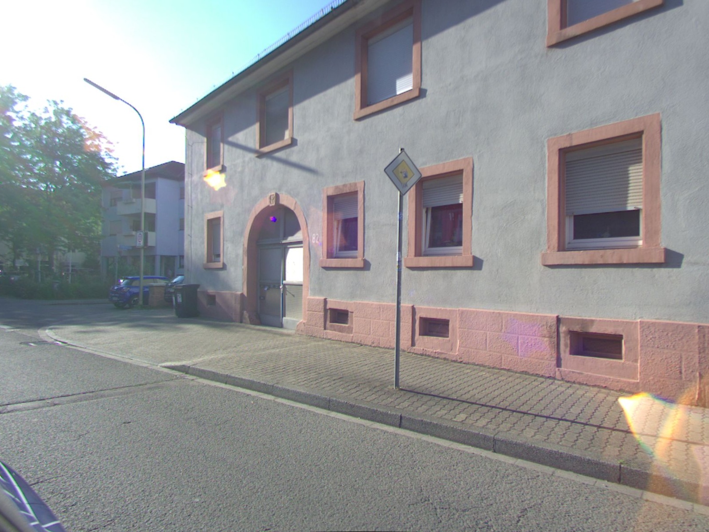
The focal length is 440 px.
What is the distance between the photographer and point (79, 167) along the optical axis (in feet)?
139

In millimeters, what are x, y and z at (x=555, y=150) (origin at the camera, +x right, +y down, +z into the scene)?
(2782, -1564, 6052)

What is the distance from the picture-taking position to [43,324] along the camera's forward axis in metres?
14.1

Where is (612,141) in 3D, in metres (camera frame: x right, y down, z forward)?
(3.36, -1.57, 5.65)

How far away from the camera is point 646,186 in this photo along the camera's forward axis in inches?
210

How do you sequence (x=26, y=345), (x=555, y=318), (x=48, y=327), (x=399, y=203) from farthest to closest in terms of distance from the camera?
(x=48, y=327)
(x=26, y=345)
(x=399, y=203)
(x=555, y=318)

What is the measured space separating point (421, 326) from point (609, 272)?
3159 millimetres

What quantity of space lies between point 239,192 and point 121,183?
30.4 meters

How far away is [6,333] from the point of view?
38.8ft

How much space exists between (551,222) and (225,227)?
10.1m

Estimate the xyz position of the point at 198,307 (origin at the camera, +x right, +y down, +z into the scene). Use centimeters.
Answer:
(-520, 133, 1491)

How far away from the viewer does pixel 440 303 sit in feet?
24.3

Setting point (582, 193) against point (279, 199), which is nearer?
point (582, 193)

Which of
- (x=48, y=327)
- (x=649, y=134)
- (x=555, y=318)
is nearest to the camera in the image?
(x=649, y=134)

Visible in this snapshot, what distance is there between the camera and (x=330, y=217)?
9.85 m

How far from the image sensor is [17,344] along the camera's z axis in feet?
32.4

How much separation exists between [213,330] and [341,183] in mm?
4970

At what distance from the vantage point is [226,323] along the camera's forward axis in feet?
41.3

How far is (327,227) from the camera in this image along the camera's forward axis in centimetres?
982

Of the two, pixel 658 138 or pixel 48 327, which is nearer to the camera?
pixel 658 138

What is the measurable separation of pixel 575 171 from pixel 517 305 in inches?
77.7

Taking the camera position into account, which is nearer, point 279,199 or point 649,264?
point 649,264

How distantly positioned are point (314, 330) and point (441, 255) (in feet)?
12.6
